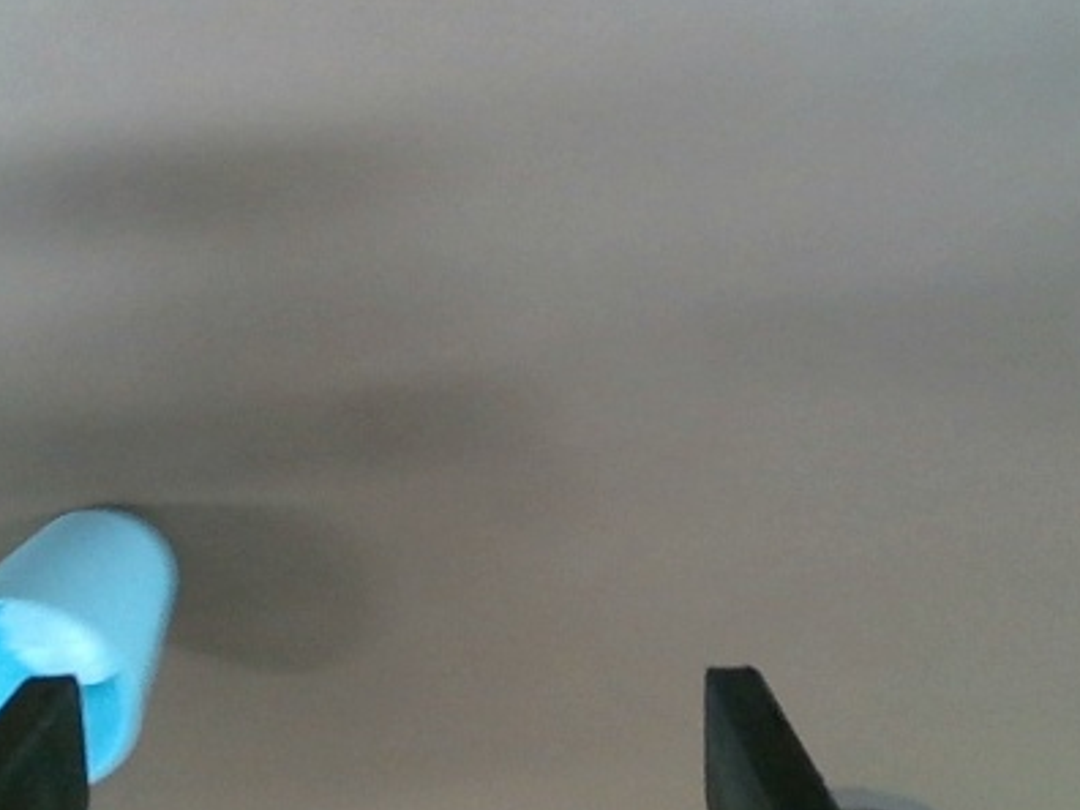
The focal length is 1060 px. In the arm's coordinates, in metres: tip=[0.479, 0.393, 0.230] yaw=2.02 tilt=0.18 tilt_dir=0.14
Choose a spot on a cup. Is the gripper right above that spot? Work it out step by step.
Cup: pixel (77, 606)
Spot straight below the gripper: (467, 288)
Error right in the picture ≈ -0.127 m
Error up in the picture ≈ -0.090 m
Picture right, in the arm's axes = (cos(yaw), sin(yaw)) = (cos(2.02), sin(2.02)) = (-0.434, 0.901)
Picture up, in the arm's axes = (-sin(yaw), cos(yaw)) = (-0.901, -0.434)
Move = error right × picture right + error up × picture up = -0.127 × (-0.434, 0.901) + (-0.090) × (-0.901, -0.434) = (0.136, -0.075) m
Goal = tip + move = (0.479, 0.393) + (0.136, -0.075) = (0.615, 0.318) m
Distance to move = √(0.136² + (-0.075)²) = 0.155 m
Lined up (within 0.02 m)? 0.155 ≥ 0.02, so no
